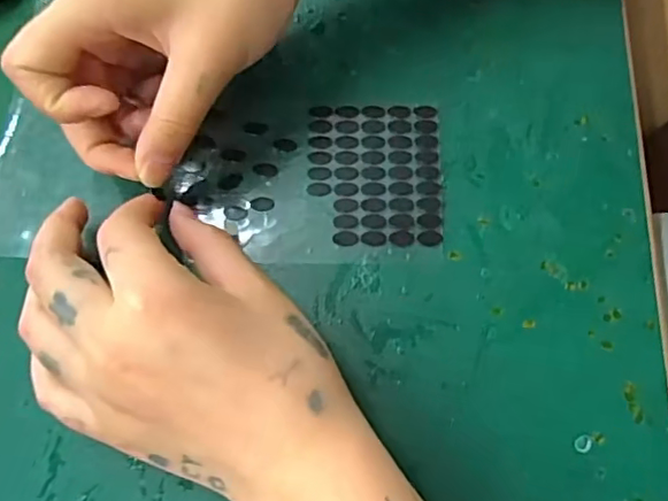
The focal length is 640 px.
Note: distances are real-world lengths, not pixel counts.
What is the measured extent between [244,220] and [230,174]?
24mm

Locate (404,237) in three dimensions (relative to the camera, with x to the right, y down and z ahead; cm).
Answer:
(3.1, -0.6, 28.1)

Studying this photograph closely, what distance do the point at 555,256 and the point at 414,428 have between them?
0.316ft

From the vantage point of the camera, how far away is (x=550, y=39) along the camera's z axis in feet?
1.023

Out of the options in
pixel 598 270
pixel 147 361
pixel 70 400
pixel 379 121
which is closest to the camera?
pixel 147 361

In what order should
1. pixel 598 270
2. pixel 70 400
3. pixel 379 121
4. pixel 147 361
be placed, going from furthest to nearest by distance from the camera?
pixel 379 121 → pixel 598 270 → pixel 70 400 → pixel 147 361

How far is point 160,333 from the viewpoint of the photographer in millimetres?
209

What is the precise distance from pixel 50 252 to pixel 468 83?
0.197m

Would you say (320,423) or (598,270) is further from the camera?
(598,270)

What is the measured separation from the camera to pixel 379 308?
0.895ft

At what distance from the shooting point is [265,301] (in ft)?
0.774

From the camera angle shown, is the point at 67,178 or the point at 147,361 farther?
the point at 67,178

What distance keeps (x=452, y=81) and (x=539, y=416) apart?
0.522 ft

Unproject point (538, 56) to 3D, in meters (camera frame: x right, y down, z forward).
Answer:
(0.100, -0.095, 0.308)

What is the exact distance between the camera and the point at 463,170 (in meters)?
0.291

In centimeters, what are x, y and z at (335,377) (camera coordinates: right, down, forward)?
(0.0, 4.5, 22.7)

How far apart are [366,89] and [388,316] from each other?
0.369ft

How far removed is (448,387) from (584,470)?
0.061 meters

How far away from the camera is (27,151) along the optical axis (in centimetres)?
30.5

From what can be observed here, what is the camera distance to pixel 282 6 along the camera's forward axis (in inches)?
10.33

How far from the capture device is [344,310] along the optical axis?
0.274 meters

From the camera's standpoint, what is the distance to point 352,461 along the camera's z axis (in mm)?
211

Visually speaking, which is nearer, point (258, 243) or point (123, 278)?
point (123, 278)
